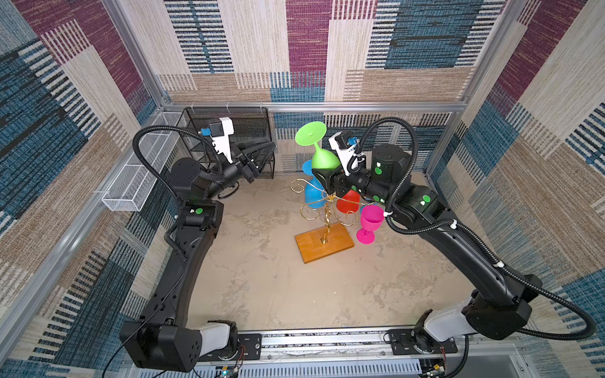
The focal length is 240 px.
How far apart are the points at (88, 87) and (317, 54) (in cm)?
67.4
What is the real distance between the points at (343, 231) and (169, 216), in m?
0.730
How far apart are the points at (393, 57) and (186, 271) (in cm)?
90.8
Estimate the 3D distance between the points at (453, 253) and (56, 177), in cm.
85.8
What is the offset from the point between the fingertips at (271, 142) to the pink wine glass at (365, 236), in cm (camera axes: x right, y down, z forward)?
32.9, 29.5, 41.2
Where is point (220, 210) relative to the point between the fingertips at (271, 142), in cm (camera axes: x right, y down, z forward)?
-10.8, 16.2, -3.5
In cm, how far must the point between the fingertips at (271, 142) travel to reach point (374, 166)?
25.5
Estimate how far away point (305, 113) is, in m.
1.017
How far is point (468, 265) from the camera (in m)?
0.425
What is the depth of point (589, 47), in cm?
54.7
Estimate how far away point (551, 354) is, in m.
0.666
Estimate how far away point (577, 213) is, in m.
0.581
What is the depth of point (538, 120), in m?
0.669
